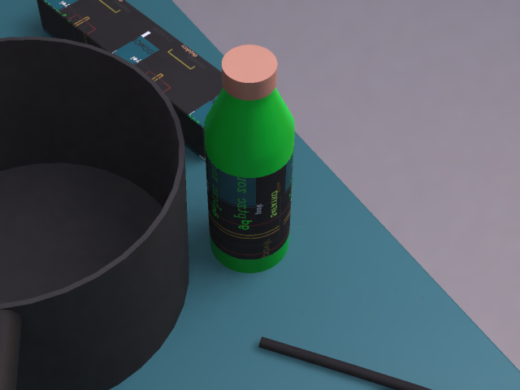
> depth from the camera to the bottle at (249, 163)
54.5 centimeters.
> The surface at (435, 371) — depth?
58.3 centimeters.
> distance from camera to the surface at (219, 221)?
59.7 centimeters.
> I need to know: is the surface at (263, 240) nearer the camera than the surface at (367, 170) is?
Yep.
